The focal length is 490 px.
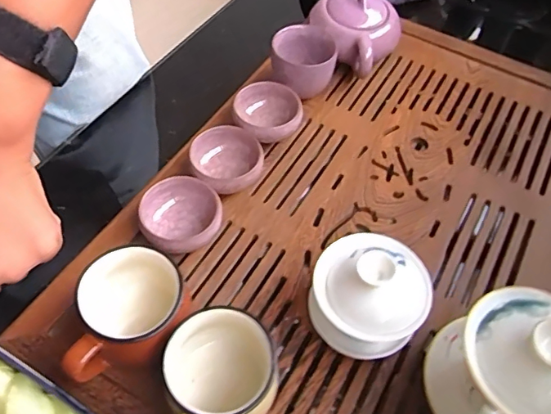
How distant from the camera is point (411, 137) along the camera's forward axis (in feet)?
1.63

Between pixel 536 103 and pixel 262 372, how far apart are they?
42.1 centimetres

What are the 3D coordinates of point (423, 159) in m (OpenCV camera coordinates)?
(0.146, -0.047, 0.481)

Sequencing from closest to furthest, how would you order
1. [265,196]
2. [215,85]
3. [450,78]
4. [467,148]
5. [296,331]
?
[296,331], [265,196], [467,148], [450,78], [215,85]

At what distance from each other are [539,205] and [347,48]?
0.25m

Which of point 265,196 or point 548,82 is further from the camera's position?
point 548,82

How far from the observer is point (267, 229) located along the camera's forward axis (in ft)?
1.40

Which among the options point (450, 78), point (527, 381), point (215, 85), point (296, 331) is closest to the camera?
point (527, 381)

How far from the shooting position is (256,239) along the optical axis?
42.0 cm

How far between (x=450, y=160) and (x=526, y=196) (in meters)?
0.08

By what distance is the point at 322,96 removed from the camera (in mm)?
527

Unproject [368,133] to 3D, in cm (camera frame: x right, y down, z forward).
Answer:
(9.4, -7.4, 49.8)

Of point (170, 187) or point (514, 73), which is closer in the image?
point (170, 187)

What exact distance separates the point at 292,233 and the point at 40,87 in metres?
0.23

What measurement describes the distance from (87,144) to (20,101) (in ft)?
0.86

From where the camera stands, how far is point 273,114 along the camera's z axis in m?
0.49

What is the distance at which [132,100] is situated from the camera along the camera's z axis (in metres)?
0.53

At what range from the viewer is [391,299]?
324mm

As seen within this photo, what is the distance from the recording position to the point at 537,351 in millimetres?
287

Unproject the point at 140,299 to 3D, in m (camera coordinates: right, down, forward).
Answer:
(-0.107, 0.073, 0.386)

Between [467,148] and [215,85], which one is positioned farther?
[215,85]

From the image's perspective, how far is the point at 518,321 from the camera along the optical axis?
306 millimetres

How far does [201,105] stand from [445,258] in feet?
1.13
